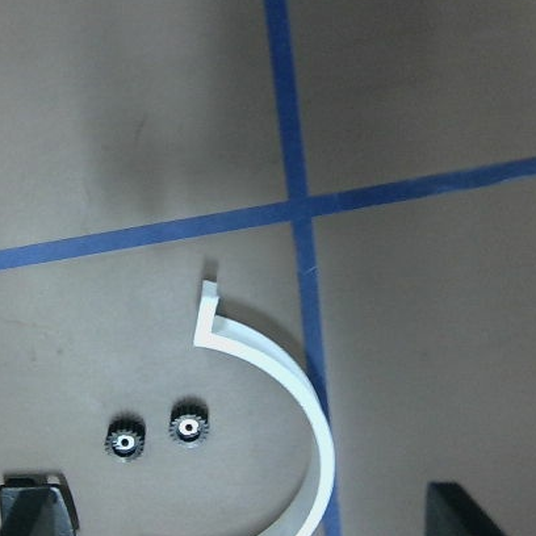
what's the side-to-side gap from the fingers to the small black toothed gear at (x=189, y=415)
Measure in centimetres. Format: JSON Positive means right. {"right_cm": -1.3}
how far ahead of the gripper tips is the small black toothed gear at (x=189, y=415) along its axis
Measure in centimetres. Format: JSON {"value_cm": 16.3}
